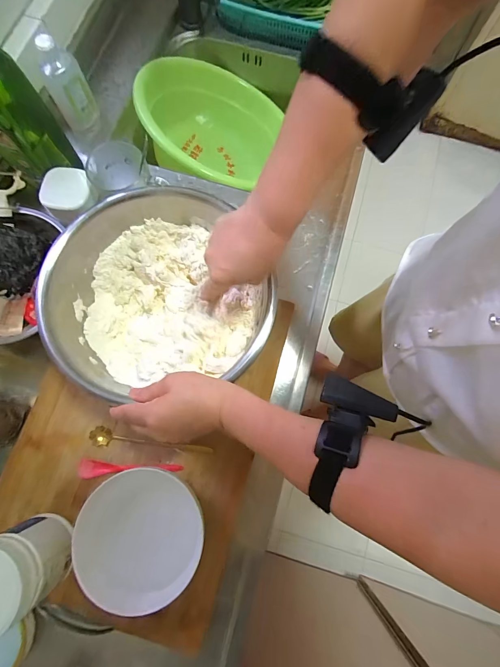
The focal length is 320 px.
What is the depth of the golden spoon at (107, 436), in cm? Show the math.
Edge pixels: (90, 441), (211, 448)
Real span across the view ~ 17.0 cm
Span in pixels = sqrt((211 - 90)**2 + (448 - 441)**2) = 121 px
Distance from the camera = focal length * real span / span in pixels = 320 * 17.0 / 121 = 45.0 cm
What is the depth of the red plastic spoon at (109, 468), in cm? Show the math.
Edge pixels: (78, 469), (183, 469)
Real span across the view ~ 14.4 cm
Span in pixels = 183 - 78 = 105 px
Distance from the camera = focal length * real span / span in pixels = 320 * 14.4 / 105 = 43.9 cm
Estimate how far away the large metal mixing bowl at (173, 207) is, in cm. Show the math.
Edge pixels: (35, 294), (276, 294)
Real span across the view ~ 33.5 cm
Span in pixels = 276 - 35 = 241 px
Distance from the camera = focal length * real span / span in pixels = 320 * 33.5 / 241 = 44.5 cm
